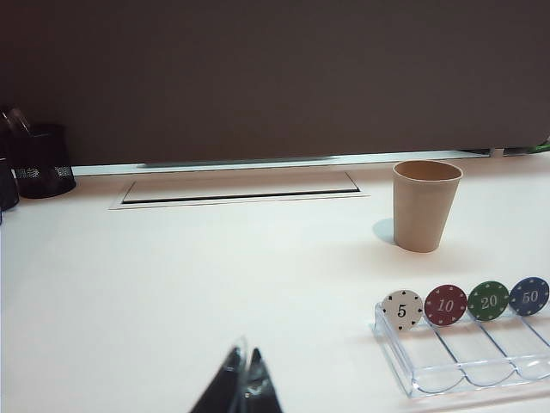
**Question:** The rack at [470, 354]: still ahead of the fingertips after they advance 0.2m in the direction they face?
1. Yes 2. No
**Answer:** 2

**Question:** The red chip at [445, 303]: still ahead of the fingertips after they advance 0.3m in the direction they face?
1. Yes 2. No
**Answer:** 2

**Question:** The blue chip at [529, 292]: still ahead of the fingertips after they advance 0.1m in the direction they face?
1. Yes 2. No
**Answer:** 1

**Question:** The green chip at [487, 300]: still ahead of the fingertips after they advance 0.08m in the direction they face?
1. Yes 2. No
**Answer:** 1

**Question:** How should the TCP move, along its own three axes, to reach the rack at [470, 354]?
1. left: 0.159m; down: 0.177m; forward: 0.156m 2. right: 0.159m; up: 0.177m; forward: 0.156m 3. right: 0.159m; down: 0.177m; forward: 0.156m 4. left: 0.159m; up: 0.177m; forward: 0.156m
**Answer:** 3

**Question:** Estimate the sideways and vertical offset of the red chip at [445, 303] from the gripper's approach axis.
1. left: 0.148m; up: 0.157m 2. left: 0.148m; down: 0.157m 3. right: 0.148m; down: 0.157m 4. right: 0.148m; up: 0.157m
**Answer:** 3

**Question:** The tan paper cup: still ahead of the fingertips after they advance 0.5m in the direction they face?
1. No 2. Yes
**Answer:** 1

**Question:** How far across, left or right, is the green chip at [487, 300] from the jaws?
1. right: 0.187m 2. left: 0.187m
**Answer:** 1

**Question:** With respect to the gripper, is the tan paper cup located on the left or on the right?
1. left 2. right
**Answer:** 2

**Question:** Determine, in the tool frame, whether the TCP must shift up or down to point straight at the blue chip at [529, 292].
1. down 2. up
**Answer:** 1

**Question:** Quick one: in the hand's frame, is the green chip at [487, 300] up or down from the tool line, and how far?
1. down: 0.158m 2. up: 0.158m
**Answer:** 1

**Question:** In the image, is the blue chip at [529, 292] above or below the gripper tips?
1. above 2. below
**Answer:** 1

